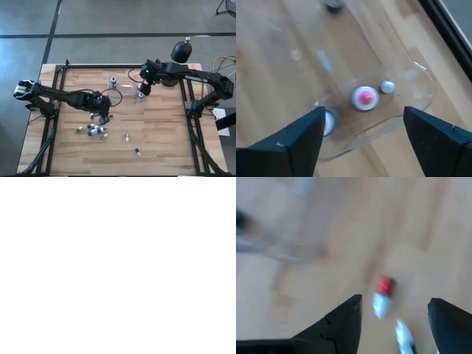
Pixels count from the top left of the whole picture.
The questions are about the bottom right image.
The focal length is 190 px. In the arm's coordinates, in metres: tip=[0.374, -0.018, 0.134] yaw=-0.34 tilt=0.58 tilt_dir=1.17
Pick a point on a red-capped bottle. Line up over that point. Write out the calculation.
Red-capped bottle: at (382, 296)
Going straight down, the gripper lands at: (386, 308)
Offset right in the image ≈ -0.003 m
Offset up in the image ≈ 0.014 m
Image right, in the arm's axes = (cos(yaw), sin(yaw)) = (cos(-0.34), sin(-0.34)) = (0.943, -0.333)
Image up, in the arm's axes = (-sin(yaw), cos(yaw)) = (0.333, 0.943)
Move = offset right × image right + offset up × image up = -0.003 × (0.943, -0.333) + 0.014 × (0.333, 0.943) = (0.002, 0.014) m
Goal = tip + move = (0.374, -0.018) + (0.002, 0.014) = (0.376, -0.004) m
Length of the move = √(0.002² + 0.014²) = 0.014 m
Already lined up (within 0.02 m)? 0.014 < 0.02, so yes
